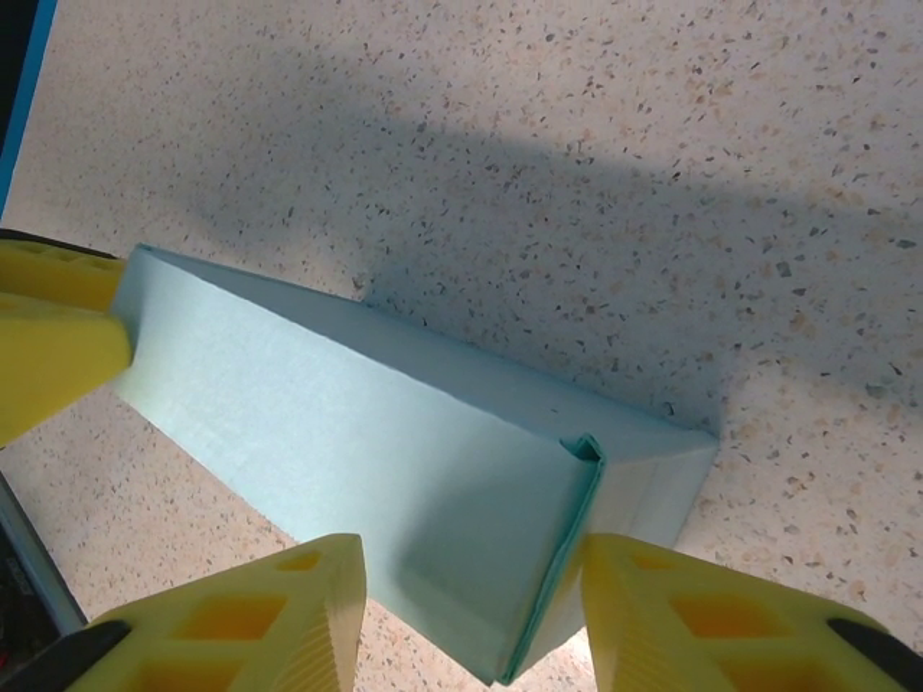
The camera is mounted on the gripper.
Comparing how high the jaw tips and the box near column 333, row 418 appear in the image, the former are lower.
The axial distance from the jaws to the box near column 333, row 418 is 3 cm.
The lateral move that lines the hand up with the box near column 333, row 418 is 3 cm left.
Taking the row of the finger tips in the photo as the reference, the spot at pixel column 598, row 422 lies above it.
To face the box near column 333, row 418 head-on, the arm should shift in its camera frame up.
